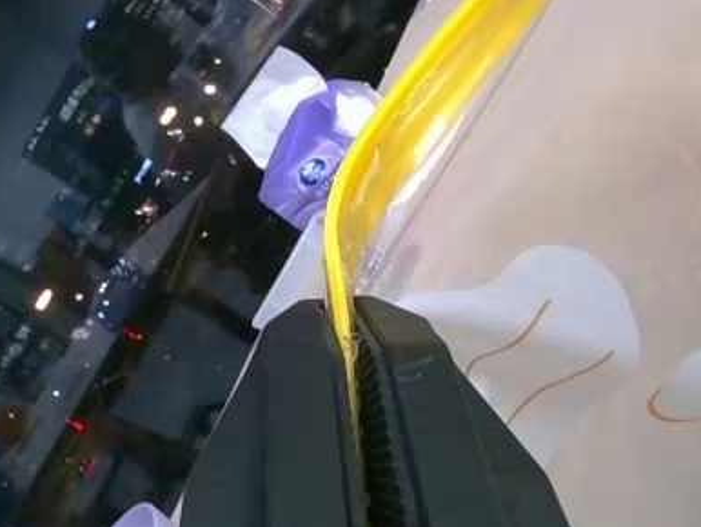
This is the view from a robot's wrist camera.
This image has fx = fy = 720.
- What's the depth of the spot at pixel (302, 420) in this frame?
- About 2.7 inches.
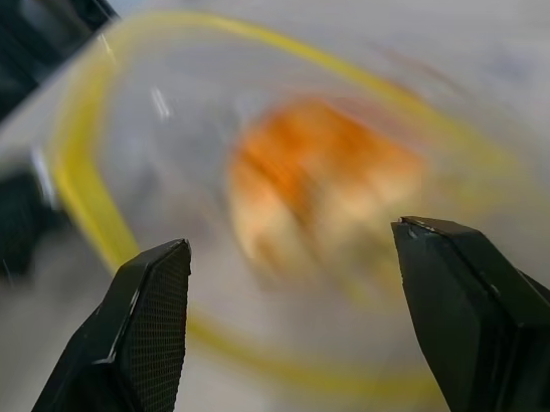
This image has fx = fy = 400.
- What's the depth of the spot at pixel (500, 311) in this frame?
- About 2.5 inches.
